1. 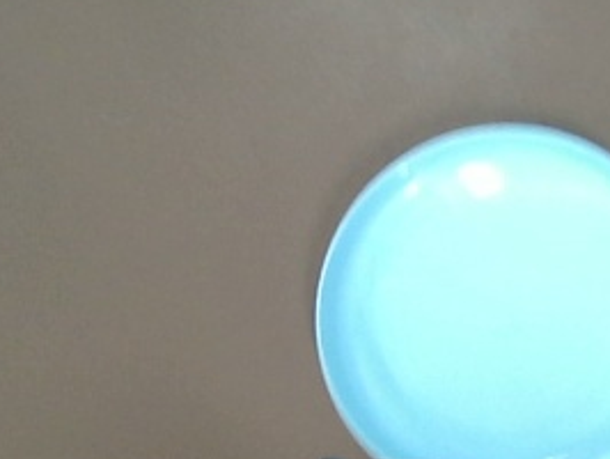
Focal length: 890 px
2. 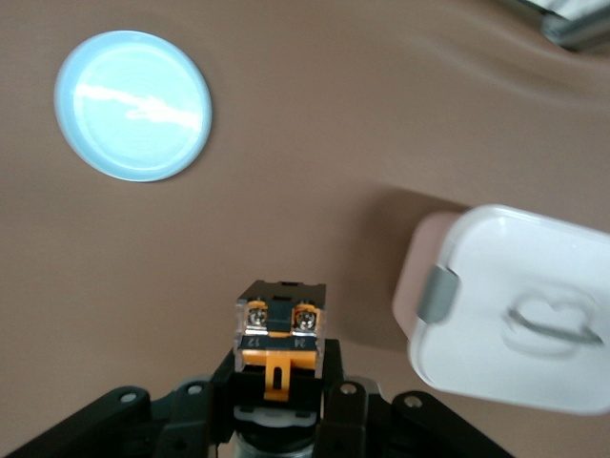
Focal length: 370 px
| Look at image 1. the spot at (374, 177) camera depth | 45.3 centimeters. |
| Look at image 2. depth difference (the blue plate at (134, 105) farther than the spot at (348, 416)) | 38.5 centimeters. |
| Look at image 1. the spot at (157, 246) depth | 47.4 centimeters. |
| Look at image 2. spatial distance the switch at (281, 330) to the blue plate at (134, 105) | 46.9 centimeters. |
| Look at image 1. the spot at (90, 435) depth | 48.1 centimeters. |
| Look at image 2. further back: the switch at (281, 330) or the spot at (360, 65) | The spot at (360, 65). |
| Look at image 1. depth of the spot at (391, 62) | 45.2 centimeters. |
